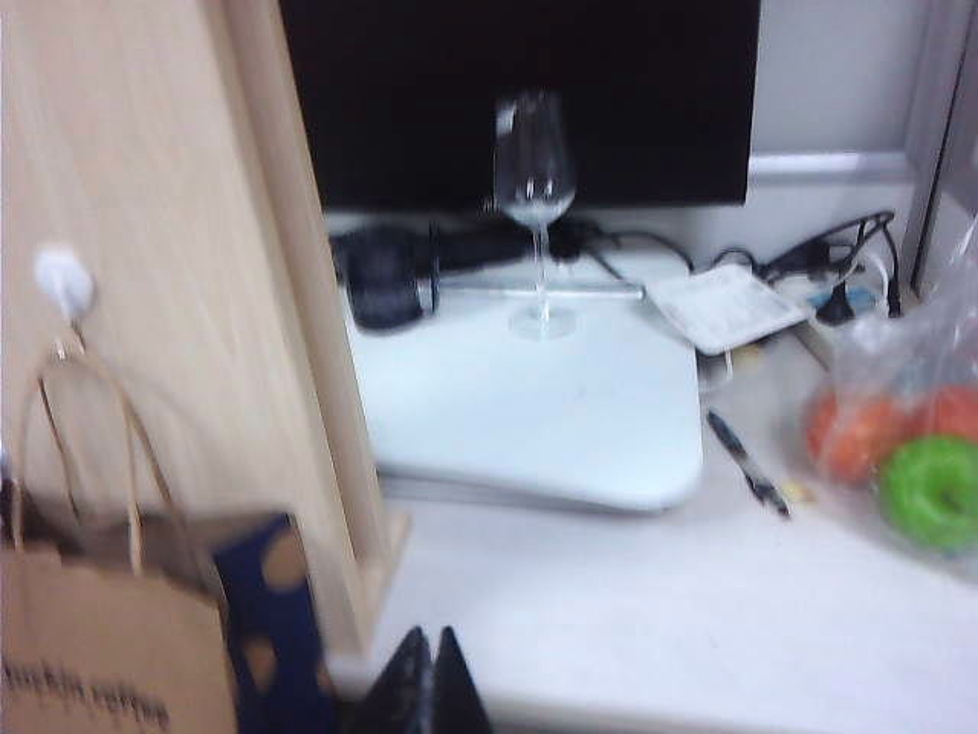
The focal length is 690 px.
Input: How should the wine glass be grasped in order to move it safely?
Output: Gently, by its stem, keeping it upright.
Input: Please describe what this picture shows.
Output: The picture shows a slightly blurred view of a pale desk with a wine glass standing in front of a dark screen, a bag of fruit to the right, and a paper bag hanging from a wooden panel to the left.
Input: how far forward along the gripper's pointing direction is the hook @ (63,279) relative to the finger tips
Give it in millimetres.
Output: roughly 241 millimeters
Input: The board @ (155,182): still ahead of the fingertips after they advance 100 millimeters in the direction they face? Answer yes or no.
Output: yes
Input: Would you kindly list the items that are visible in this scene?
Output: A wine glass, a dark screen, a pen, cables, fruit in a clear plastic bag, a brown paper bag and a white hook are visible.
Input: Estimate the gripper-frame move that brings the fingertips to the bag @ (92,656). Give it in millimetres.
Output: left by 206 millimeters, down by 238 millimeters and forward by 164 millimeters
